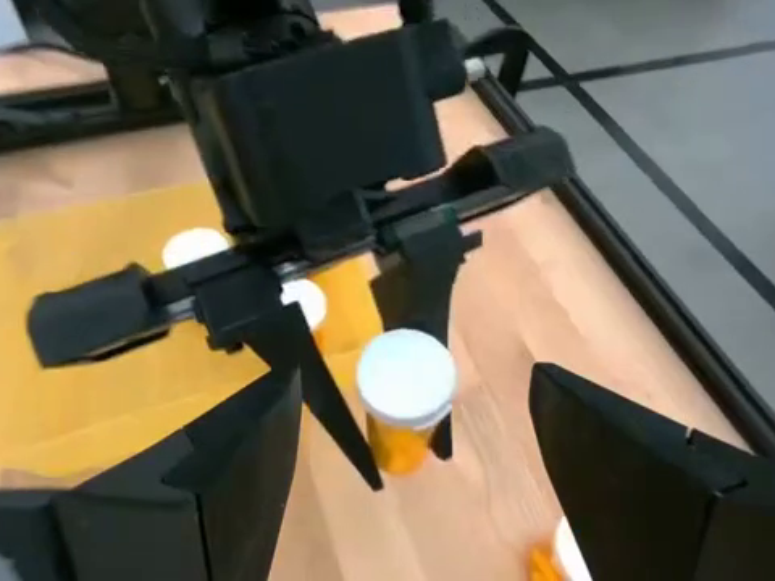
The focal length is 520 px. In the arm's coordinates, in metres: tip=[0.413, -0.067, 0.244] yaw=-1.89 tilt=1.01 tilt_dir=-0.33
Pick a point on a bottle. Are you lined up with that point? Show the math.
Bottle: at (406, 376)
Going straight down, the gripper lands at: (406, 424)
Gap right in the picture ≈ 0.000 m
Gap up in the picture ≈ 0.014 m
Picture right, in the arm's axes = (cos(yaw), sin(yaw)) = (cos(-1.89), sin(-1.89)) = (-0.314, -0.949)
Picture up, in the arm's axes = (-sin(yaw), cos(yaw)) = (0.949, -0.314)
Move = gap right × picture right + gap up × picture up = 0.000 × (-0.314, -0.949) + 0.014 × (0.949, -0.314) = (0.013, -0.004) m
Goal = tip + move = (0.413, -0.067) + (0.013, -0.004) = (0.426, -0.071) m
Distance to move = √(0.013² + (-0.004)²) = 0.014 m
Lined up (within 0.02 m)? 0.014 < 0.02, so yes
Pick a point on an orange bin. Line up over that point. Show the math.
Orange bin: at (58, 420)
Going straight down, the gripper lands at: (406, 424)
Gap right in the picture ≈ -0.218 m
Gap up in the picture ≈ 0.095 m
Picture right, in the arm's axes = (cos(yaw), sin(yaw)) = (cos(-1.89), sin(-1.89)) = (-0.314, -0.949)
Picture up, in the arm's axes = (-sin(yaw), cos(yaw)) = (0.949, -0.314)
Move = gap right × picture right + gap up × picture up = -0.218 × (-0.314, -0.949) + 0.095 × (0.949, -0.314) = (0.159, 0.177) m
Goal = tip + move = (0.413, -0.067) + (0.159, 0.177) = (0.572, 0.110) m
Distance to move = √(0.159² + 0.177²) = 0.238 m
Lined up before moving (within 0.02 m)? 0.238 ≥ 0.02, so no
